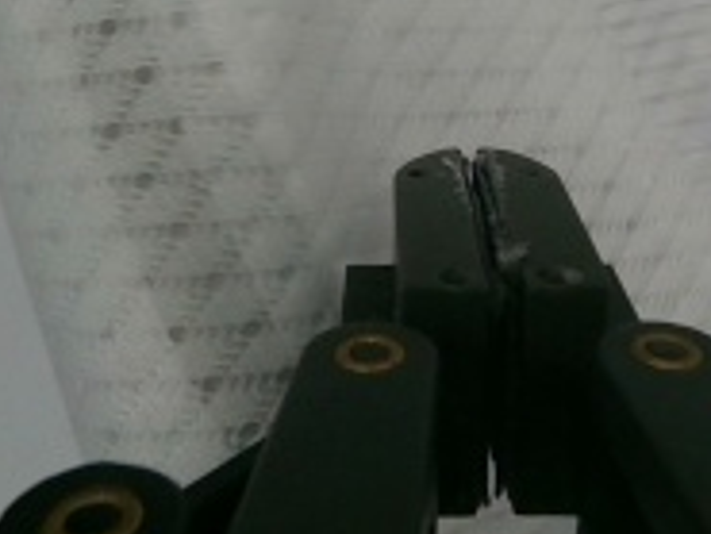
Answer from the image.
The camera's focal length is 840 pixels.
### Can you measure pixel (82, 524) to pixel (1, 236)? In inches, please.
6.0 inches

### How far does pixel (424, 217) lie from the point of view of this shot? In inches, please.
3.6 inches

### Let me know the depth of pixel (82, 524). In inches, please.
2.4 inches

### How far is pixel (424, 217) to pixel (497, 401)? In inches, please.
0.8 inches

### Between pixel (432, 389) and pixel (1, 236), which is further from where the shot was taken?
pixel (1, 236)

### whether pixel (21, 485) is farther from the viewer than pixel (463, 382)
(yes/no)
yes

### Checking: how far is pixel (497, 401) from my camera right now? In inches, please.
3.3 inches

